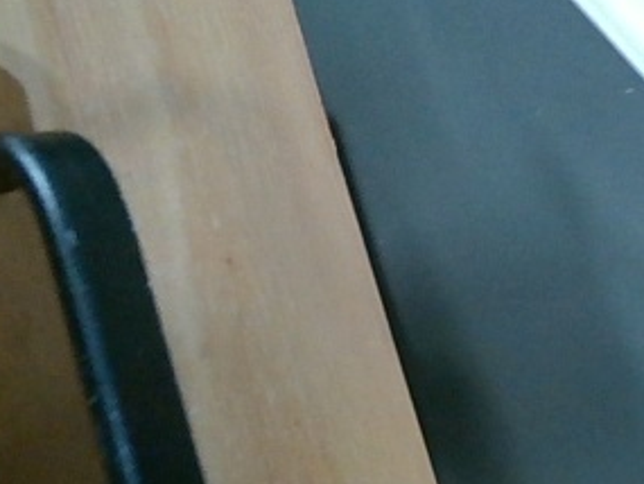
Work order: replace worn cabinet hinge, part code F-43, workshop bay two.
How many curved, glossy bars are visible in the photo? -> There is one curved, glossy bar.
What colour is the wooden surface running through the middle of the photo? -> The wooden surface is light brown.
Camera-to-long black handle @ (x=118, y=408) range, in meters? -> 0.126
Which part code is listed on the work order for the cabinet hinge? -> The part code listed is F-43.
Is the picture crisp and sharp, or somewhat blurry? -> The picture is somewhat blurry, with soft detail.
